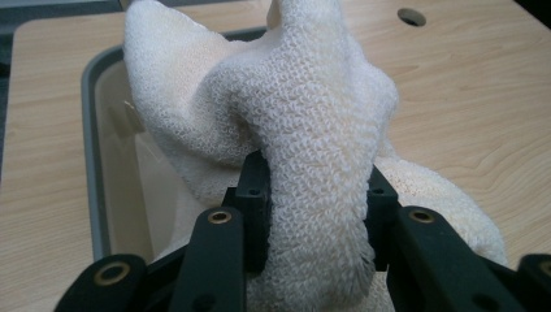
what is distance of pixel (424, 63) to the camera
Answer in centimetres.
40.0 cm
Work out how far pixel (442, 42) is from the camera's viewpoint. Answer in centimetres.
43.3 cm
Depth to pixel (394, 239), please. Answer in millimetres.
75 mm
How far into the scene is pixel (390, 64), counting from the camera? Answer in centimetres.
38.9 cm
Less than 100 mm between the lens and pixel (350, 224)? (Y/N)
Y
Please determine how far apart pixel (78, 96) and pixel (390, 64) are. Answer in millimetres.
384 mm
